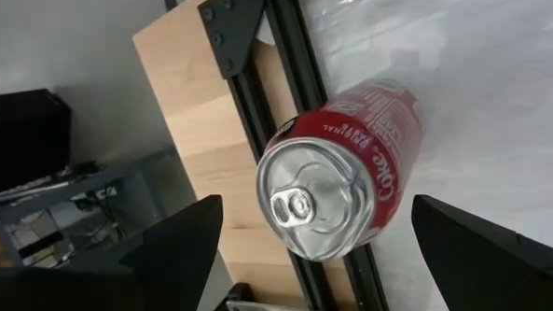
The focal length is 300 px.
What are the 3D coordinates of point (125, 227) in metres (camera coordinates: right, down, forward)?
(-0.832, 0.396, 1.687)

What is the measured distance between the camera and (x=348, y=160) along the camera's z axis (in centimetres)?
11.0

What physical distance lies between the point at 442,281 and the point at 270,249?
24.1 centimetres

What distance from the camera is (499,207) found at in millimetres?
201

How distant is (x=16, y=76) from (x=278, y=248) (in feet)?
9.26

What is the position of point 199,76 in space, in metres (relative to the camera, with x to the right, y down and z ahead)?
(-0.072, -0.074, 0.282)

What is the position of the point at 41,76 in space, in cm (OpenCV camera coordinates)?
(-159.1, -53.7, 207.9)

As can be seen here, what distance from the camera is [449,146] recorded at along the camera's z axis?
204 mm

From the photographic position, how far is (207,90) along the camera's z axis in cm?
28.2

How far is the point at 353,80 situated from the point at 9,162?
241.1 cm

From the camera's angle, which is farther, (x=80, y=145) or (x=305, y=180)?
(x=80, y=145)

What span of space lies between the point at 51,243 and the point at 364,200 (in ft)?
9.25

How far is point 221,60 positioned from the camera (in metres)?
0.24

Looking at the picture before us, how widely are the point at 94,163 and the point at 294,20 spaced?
7.483ft

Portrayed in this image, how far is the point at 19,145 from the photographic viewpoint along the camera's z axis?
1.91 m

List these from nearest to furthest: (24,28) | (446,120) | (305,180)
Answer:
(305,180)
(446,120)
(24,28)

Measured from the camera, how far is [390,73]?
0.676 ft

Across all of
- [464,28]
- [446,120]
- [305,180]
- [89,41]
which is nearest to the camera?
[305,180]

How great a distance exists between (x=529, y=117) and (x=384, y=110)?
0.335ft

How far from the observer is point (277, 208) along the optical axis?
12.4cm

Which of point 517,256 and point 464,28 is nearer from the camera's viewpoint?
point 517,256

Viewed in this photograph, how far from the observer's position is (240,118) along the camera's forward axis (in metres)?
0.26

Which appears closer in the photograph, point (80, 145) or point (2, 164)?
point (2, 164)
